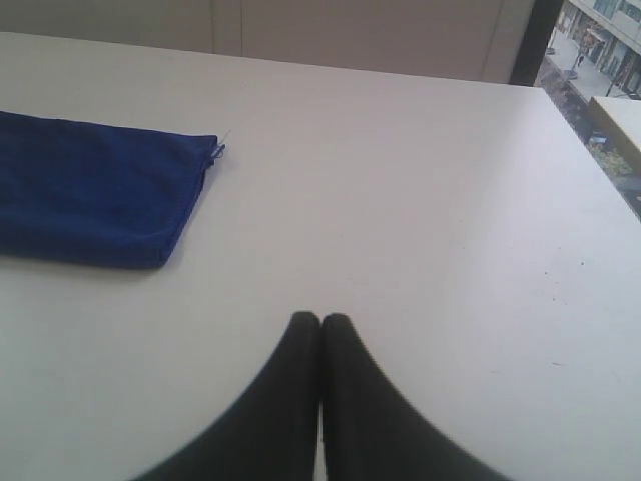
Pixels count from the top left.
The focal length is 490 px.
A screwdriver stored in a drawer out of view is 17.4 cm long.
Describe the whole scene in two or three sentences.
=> A folded dark blue cloth lies toward the left side of a wide, pale, mostly empty surface. Dark pointed gripper fingers reach in from the bottom of the view. At the upper right, past the edge of the surface, part of a cluttered background can be seen.
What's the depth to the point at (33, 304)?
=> 31.6 centimeters
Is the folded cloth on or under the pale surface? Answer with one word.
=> On
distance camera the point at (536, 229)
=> 41.8 centimeters
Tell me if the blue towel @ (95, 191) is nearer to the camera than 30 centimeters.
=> No
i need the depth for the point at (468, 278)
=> 36.3 centimeters
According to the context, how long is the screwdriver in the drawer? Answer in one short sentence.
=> The screwdriver is 17.4 cm long.
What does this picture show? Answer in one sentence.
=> It shows a pale tabletop with a folded dark blue cloth on it, seen from above a dark gripper.
